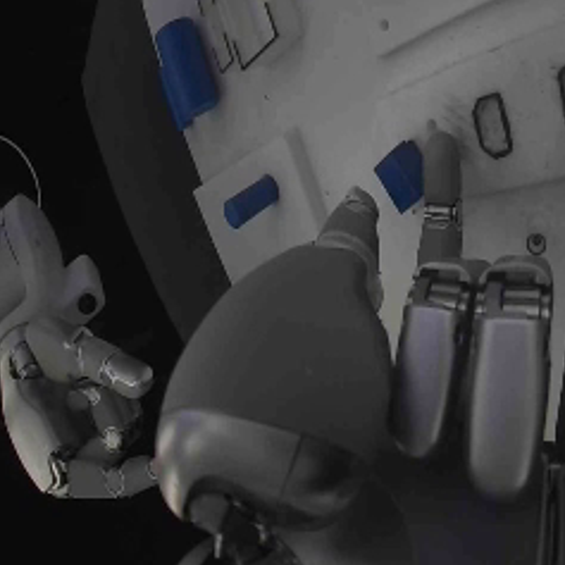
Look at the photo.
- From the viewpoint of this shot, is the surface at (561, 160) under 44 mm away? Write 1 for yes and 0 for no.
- 0
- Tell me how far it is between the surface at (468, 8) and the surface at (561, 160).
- I get 63 mm.
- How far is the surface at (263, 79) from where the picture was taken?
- The camera is 195 mm from the surface at (263, 79).
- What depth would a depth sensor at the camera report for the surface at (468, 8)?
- 92 mm.
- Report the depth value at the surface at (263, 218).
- Close to 230 mm.
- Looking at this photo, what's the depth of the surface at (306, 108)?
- The surface at (306, 108) sits about 180 mm away.
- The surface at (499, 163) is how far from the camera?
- About 110 mm from the camera.
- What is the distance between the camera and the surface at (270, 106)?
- That's 199 mm.
